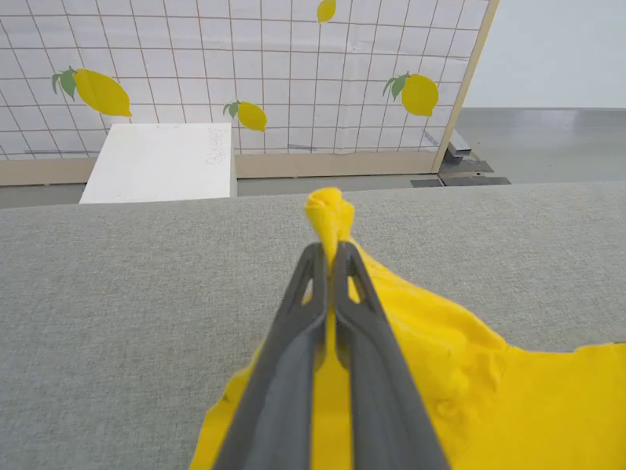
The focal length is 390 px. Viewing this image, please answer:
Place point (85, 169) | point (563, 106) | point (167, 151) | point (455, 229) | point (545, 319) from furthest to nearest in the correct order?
point (563, 106) → point (85, 169) → point (167, 151) → point (455, 229) → point (545, 319)

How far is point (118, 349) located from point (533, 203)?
12.54 inches

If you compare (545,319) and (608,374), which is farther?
(545,319)

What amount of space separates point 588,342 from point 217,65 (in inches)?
26.17

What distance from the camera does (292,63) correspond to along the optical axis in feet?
2.247

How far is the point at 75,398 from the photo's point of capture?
0.176m

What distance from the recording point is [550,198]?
0.323m

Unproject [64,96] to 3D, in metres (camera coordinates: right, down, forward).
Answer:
(-0.441, -0.247, 0.668)

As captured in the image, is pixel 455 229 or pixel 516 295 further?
pixel 455 229

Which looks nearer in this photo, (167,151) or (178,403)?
(178,403)

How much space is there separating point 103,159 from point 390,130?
56.0cm

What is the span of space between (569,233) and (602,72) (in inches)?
40.62

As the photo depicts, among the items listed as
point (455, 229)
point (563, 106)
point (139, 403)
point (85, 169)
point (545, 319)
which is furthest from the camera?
point (563, 106)

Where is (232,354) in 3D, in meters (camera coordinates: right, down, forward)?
(-0.041, 0.060, 0.196)

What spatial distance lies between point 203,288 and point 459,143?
83.0 centimetres

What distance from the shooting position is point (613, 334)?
217mm

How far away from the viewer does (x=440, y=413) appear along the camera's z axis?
17.2 cm

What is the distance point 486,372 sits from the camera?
0.611ft

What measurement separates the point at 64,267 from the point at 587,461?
0.294m

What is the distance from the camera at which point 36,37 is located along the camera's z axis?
0.590m

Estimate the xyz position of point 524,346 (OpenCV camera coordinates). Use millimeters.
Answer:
(115, 61, 208)

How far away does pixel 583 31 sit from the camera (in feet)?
2.977

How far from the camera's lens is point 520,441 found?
16.9 cm
